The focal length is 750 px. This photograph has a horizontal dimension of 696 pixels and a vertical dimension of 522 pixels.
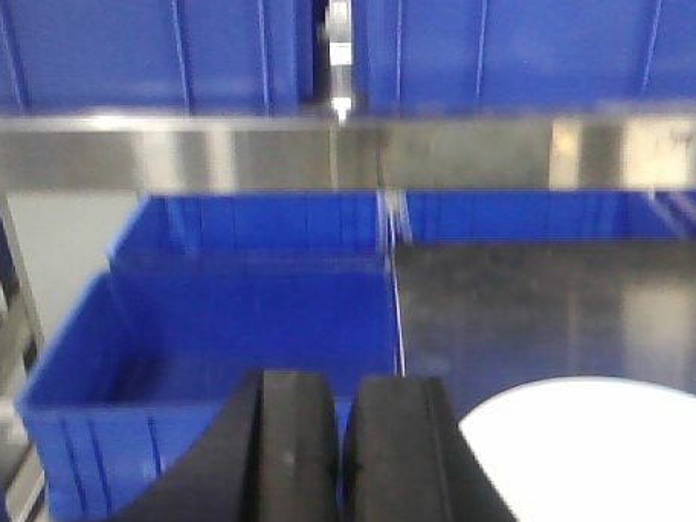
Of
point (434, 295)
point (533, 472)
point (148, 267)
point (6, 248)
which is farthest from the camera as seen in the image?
point (6, 248)

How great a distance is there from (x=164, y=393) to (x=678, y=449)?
821 millimetres

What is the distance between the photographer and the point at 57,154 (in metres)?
0.586

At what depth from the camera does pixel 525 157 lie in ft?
1.921

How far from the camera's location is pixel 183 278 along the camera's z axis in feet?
3.611

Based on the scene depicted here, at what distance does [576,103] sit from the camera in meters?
0.625

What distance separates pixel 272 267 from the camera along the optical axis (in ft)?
3.623

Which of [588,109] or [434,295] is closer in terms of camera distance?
[434,295]

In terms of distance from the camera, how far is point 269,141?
58.3 centimetres

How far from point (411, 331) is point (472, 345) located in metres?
0.041

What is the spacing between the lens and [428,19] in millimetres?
604

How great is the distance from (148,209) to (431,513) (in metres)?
1.280

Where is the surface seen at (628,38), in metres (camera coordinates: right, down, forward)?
(0.223, -0.178, 0.614)

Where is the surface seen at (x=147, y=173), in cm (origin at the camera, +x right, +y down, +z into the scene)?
(-16.0, -7.0, 59.4)

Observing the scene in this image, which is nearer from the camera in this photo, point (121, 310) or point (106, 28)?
point (106, 28)

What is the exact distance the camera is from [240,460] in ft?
0.298

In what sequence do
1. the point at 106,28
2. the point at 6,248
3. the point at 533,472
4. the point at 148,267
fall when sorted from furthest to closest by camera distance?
the point at 6,248 → the point at 148,267 → the point at 106,28 → the point at 533,472

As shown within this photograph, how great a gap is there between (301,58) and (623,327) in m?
0.322

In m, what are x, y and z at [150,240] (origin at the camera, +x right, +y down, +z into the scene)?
(-0.346, -0.036, 1.308)

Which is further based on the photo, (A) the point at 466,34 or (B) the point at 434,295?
(A) the point at 466,34

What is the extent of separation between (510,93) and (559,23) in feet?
0.212

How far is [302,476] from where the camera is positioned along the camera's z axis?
95 millimetres

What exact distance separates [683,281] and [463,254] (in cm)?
15.8
